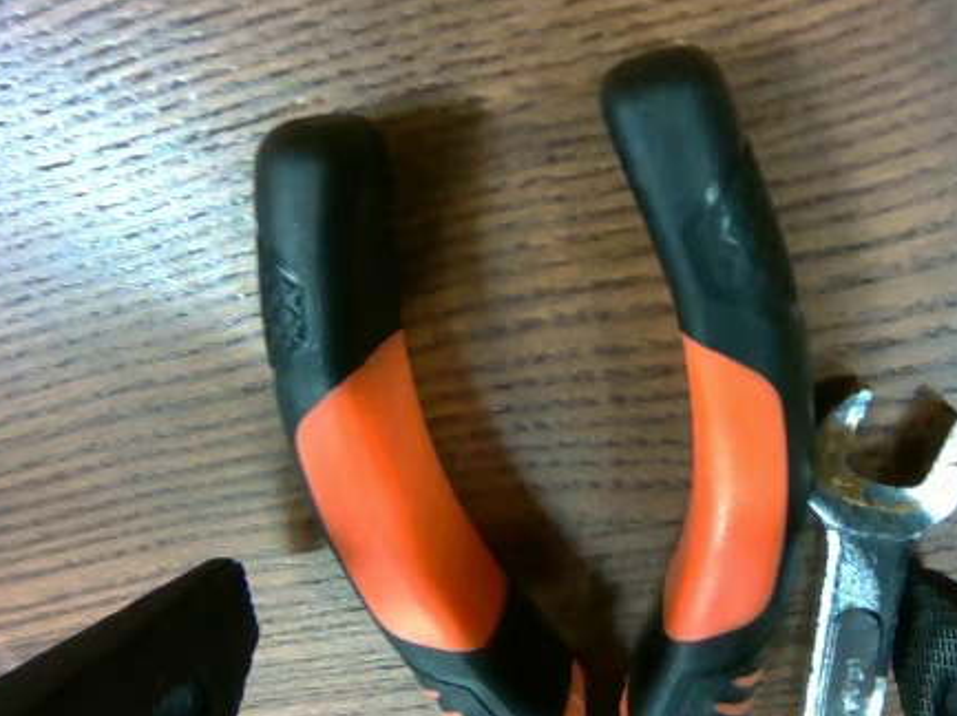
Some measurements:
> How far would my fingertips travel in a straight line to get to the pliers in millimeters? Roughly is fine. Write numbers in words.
fourteen millimetres
